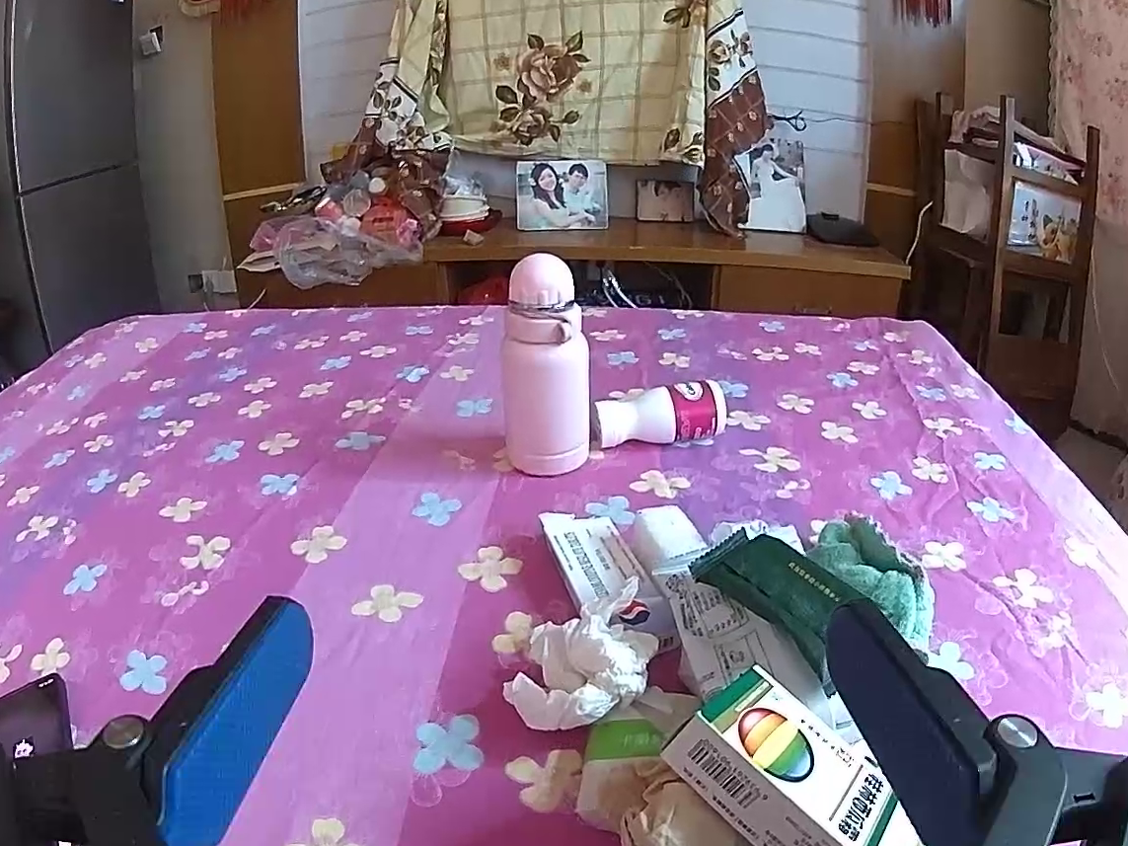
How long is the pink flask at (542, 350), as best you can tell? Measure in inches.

About 6.7 in.

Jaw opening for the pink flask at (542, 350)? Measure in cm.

About 6.4 cm.

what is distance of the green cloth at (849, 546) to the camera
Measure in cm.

About 34.2 cm.

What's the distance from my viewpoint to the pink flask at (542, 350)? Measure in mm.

About 433 mm.

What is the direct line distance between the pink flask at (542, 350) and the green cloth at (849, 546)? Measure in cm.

About 24.9 cm.

